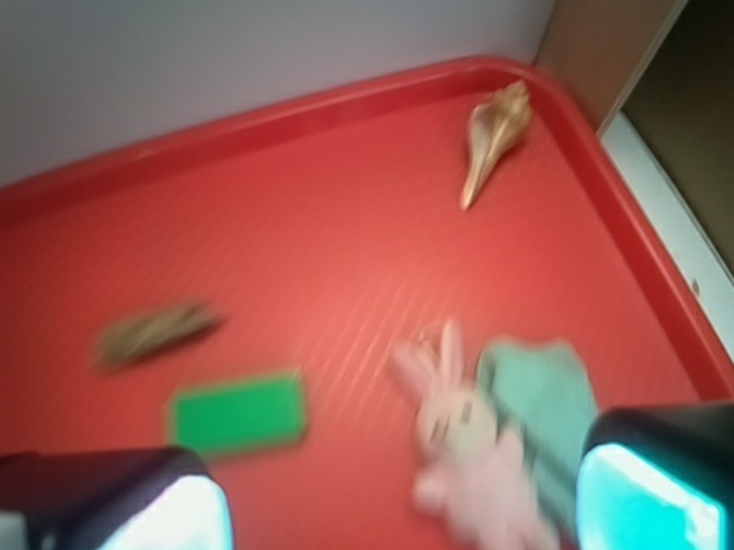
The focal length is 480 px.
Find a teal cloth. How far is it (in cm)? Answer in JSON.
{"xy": [549, 398], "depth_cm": 22.5}
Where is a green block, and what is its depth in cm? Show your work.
Position in the image: (240, 412)
Endpoints: (168, 429), (306, 404)
Span in the image = √((306 − 168)² + (429 − 404)²) = 140 px
True span ≈ 6.9 cm
Depth = focal length × true span ÷ span in the image = 480 × 6.9 ÷ 140 = 23.7 cm
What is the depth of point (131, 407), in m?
0.236
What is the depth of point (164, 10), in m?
0.219
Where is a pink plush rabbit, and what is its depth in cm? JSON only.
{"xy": [470, 461], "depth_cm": 21.2}
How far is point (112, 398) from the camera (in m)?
0.237
